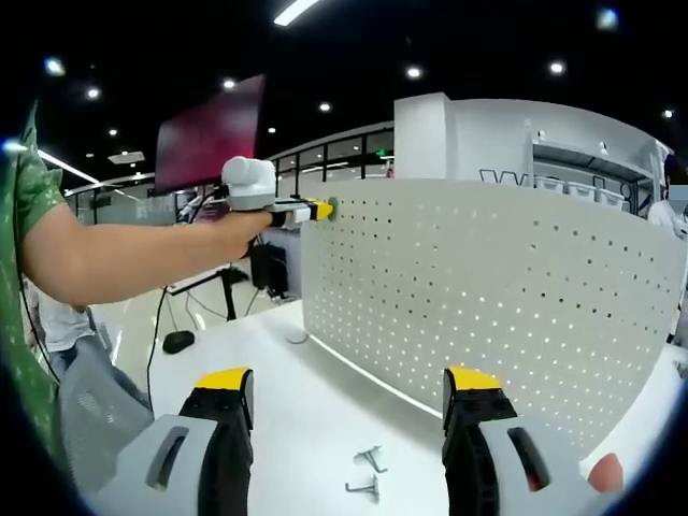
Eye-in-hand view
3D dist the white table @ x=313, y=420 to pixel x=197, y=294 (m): 3.0
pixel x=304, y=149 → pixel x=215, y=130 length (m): 4.8
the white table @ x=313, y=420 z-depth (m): 0.3
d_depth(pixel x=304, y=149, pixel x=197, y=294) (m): 2.2
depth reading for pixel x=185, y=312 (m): 2.1
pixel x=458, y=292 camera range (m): 0.3
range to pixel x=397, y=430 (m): 0.3
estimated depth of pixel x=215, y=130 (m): 0.6
